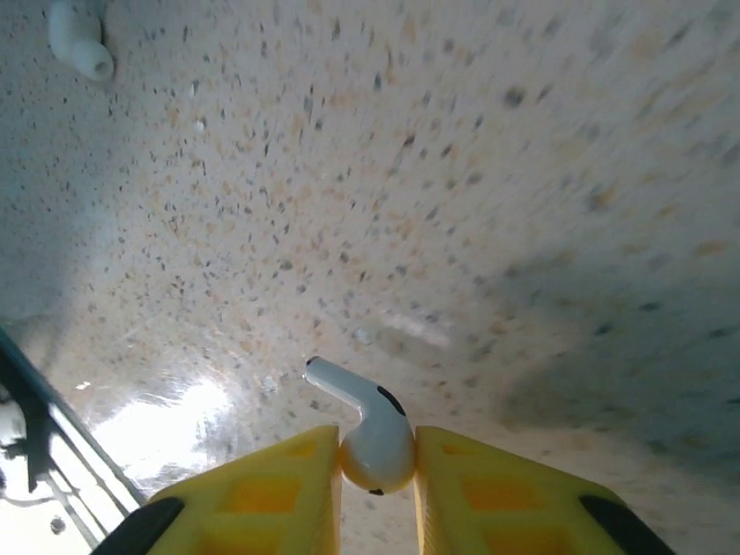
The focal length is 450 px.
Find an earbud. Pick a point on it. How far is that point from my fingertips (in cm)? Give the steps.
Where the fingertips would meet: at (378, 450), depth ≈ 9.3 cm
Earbud: at (376, 451), depth ≈ 8.3 cm
Ahead = object depth − fingertip depth = 8.3 − 9.3 = -1.0 cm
Right of the fingertips ≈ -0.1 cm
Down from the fingertips ≈ -0.4 cm
Distance = √(ahead² + right² + down²) = √((-1.0)² + (-0.1)² + (-0.4)²) = 1.1 cm
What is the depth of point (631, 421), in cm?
7.9
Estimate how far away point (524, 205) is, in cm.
8.4
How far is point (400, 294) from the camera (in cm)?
10.3
